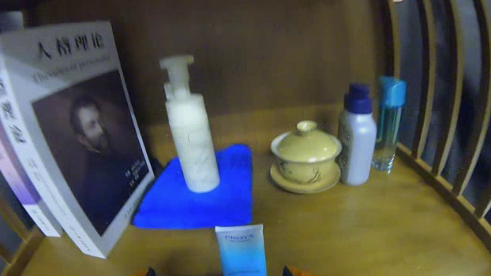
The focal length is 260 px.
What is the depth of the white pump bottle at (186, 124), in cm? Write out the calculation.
True size ≈ 4.2 cm
Edge pixels: (169, 128), (208, 119)
Size in the image = √((208 − 169)² + (128 − 119)²) = 40 px
Distance = focal length × true size ÷ size in the image = 260 × 4.2 ÷ 40 = 27.3 cm
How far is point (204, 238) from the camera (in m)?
0.26
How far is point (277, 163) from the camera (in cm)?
33.5
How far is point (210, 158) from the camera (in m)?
0.29
